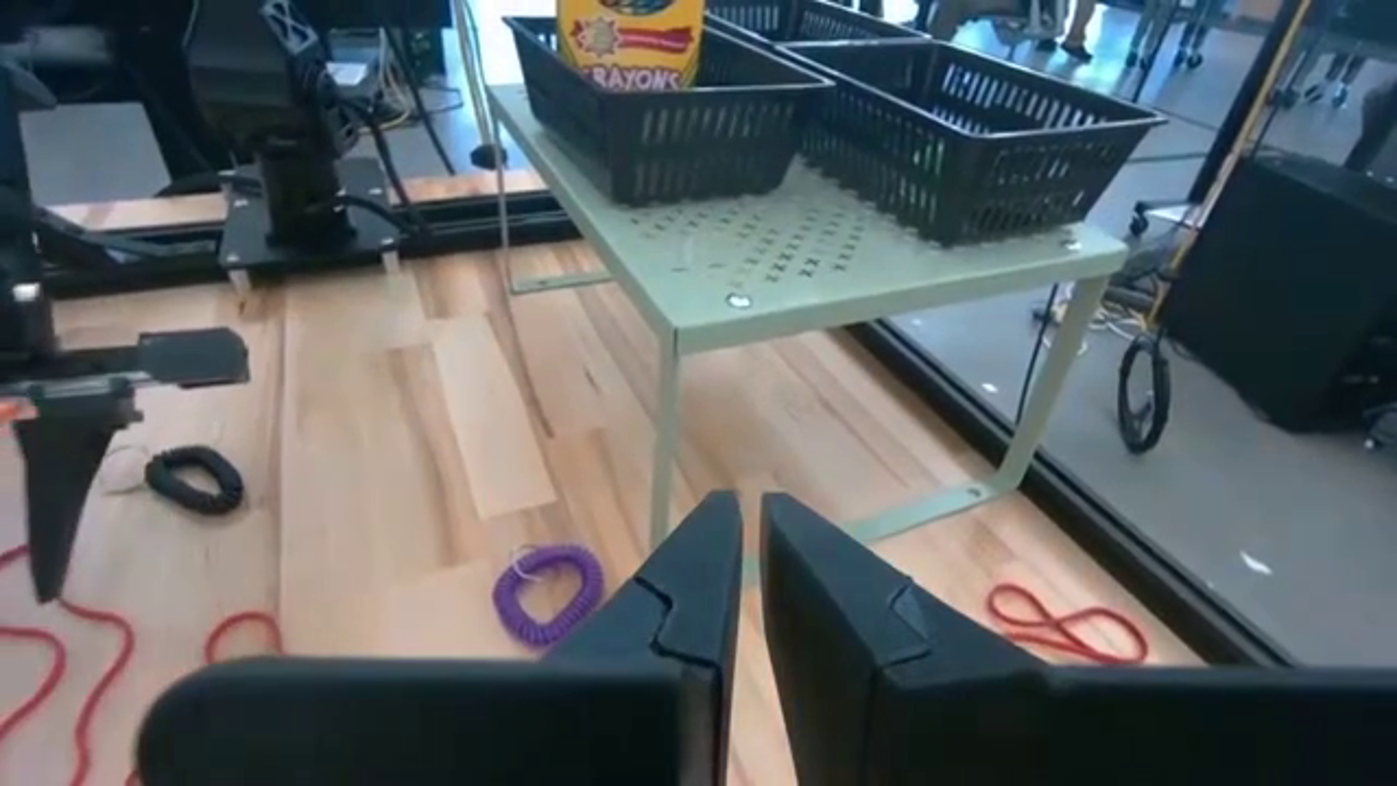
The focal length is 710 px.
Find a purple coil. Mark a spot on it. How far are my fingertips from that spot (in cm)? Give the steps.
Where the fingertips would meet: at (760, 517), depth ≈ 10.9 cm
Purple coil: at (535, 632), depth ≈ 30.9 cm
Forward = object depth - fingertip depth = 30.9 - 10.9 = 20.0 cm
Right of the fingertips ≈ -7.9 cm
Down from the fingertips ≈ 8.4 cm
Straight-line distance = √(forward² + right² + down²) = √(20.0² + (-7.9)² + 8.4²) = 23.1 cm
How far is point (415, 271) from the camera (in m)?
0.568
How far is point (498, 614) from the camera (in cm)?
31.9
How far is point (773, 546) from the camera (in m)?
0.094
